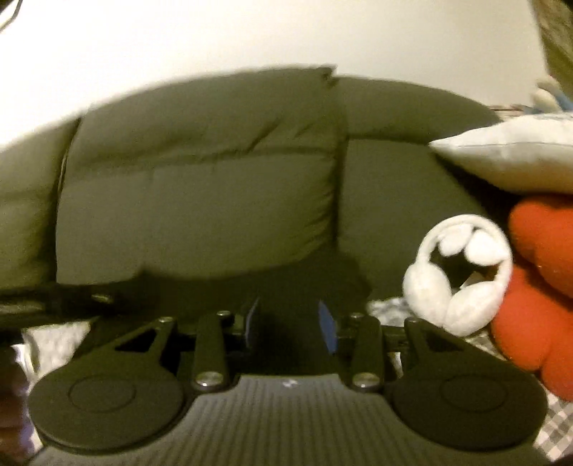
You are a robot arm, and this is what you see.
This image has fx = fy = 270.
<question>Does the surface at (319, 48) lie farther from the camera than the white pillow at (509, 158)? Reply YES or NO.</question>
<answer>YES</answer>
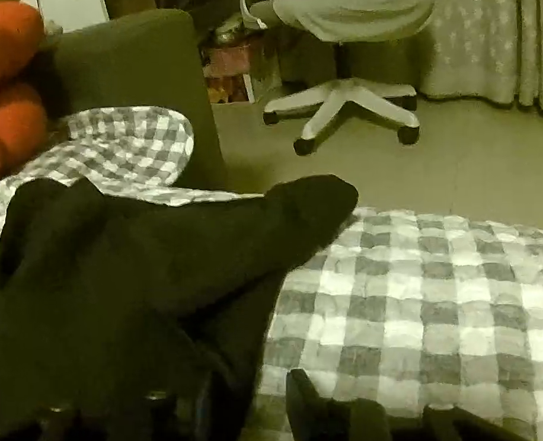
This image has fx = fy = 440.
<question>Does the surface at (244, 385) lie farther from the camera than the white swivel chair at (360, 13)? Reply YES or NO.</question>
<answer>NO</answer>
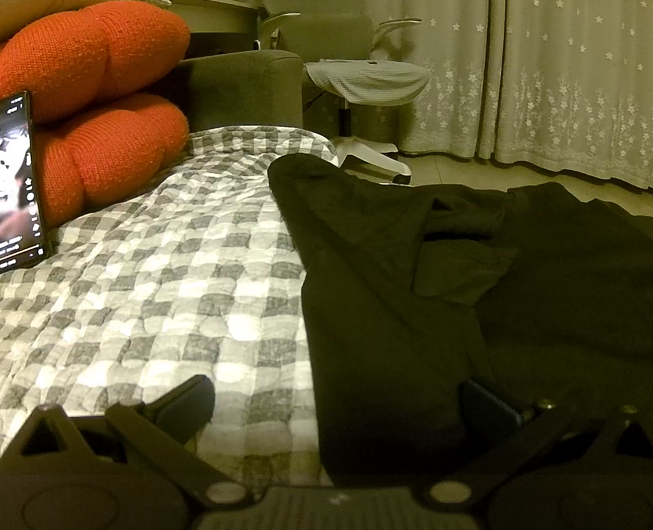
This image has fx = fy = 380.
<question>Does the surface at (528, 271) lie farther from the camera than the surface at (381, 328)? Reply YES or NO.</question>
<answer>YES</answer>
